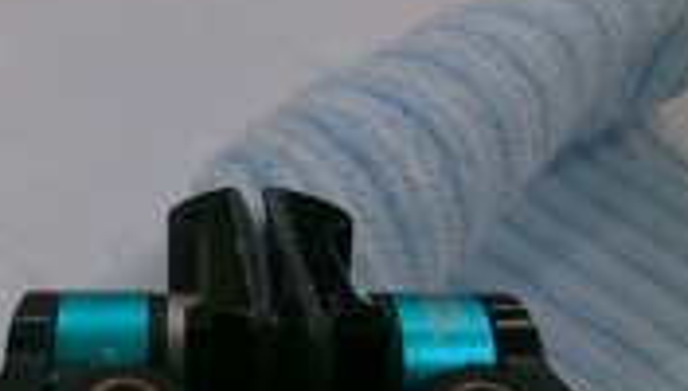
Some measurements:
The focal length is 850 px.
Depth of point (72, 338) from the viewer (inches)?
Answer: 3.0 in
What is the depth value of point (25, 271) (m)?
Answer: 0.192 m
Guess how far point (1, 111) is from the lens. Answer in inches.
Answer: 9.1 in
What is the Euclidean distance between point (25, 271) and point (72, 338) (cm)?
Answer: 12.6 cm
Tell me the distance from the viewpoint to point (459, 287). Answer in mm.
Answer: 240 mm
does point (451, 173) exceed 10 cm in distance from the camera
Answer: yes
